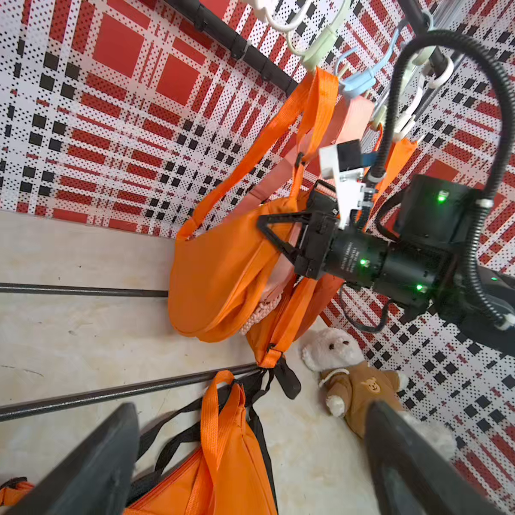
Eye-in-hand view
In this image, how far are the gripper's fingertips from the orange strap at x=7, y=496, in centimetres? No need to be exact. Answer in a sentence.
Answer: The straight-line distance between the gripper tips and the orange strap at x=7, y=496 is 31 cm.
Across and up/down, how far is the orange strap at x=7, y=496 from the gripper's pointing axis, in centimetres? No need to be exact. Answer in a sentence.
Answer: The sideways and vertical offset from the gripper's axis to the orange strap at x=7, y=496 is 22 cm left and 21 cm down.
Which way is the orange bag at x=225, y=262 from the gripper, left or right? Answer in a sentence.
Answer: In this image, the orange bag at x=225, y=262 sits on the gripper's left.
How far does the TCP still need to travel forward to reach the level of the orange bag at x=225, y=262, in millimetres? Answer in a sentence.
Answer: Moving straight along its axis, the tool tip reaches the level of the orange bag at x=225, y=262 after 286 mm.
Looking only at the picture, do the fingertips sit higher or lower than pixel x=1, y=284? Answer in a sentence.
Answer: In the picture, the fingertips appear lower than pixel x=1, y=284.
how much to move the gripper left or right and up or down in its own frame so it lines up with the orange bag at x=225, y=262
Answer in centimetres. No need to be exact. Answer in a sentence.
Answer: To center the orange bag at x=225, y=262 on the tool axis, the gripper moves 3 cm left and 10 cm down.
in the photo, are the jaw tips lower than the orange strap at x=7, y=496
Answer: No.
